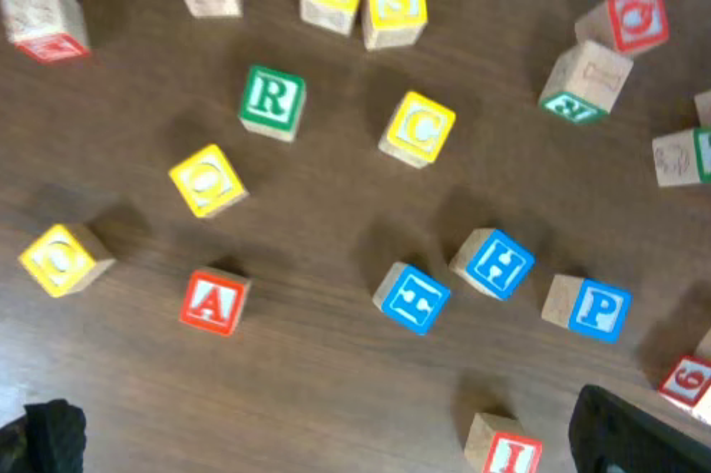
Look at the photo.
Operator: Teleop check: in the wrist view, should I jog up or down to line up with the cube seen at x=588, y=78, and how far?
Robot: 5.0 centimeters up
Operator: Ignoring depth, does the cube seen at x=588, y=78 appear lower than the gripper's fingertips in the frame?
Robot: no
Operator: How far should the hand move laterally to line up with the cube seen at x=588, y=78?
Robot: 15.2 centimeters right
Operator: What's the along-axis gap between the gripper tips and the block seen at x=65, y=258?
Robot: 15.9 centimeters
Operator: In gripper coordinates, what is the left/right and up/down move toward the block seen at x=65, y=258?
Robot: 13.7 centimeters left / 4.1 centimeters down
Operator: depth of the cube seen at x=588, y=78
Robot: 25.4 centimeters
